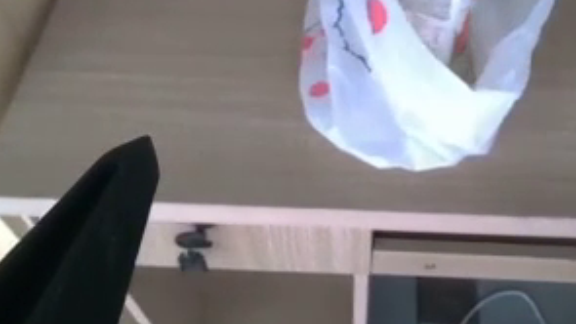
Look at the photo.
The distance from the camera to pixel 338,151 is 543 mm.
The 3D distance between the bag at 403,34 and pixel 405,244 comes to 219 mm.
Going straight from pixel 352,237 to pixel 53,161 covers 258 mm.
Between pixel 352,237 and the bag at 403,34, the object deeper in the scene is pixel 352,237.
Between pixel 424,157 and pixel 405,244, the object deeper in the scene is pixel 405,244.
From the lens, pixel 53,161 is about 555 mm away.
From the lens, pixel 336,2 is about 541 mm away.
The range from the camera to pixel 106,114 is 583 mm.
